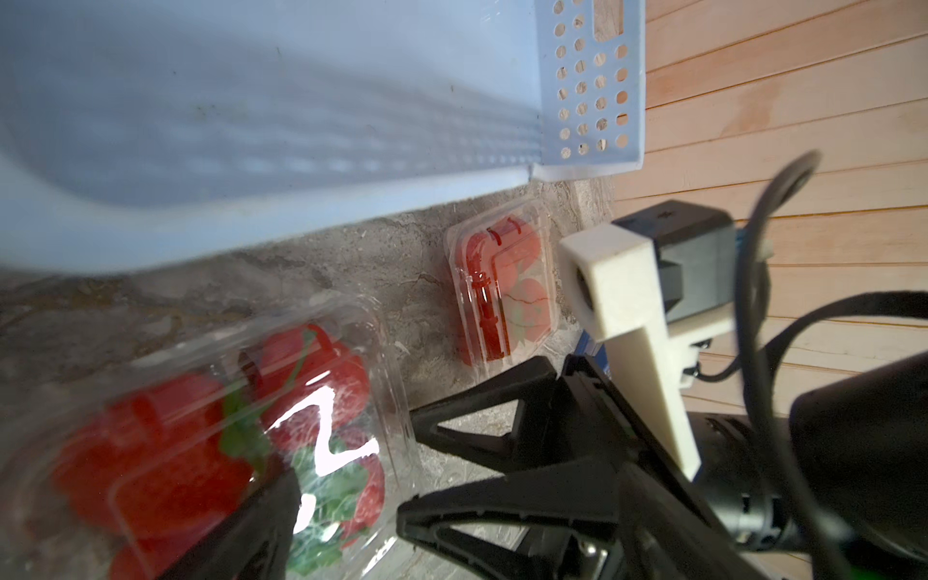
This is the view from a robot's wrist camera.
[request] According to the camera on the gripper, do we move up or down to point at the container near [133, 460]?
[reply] up
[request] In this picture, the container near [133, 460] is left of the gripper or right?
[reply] left
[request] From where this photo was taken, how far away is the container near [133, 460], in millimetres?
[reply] 80
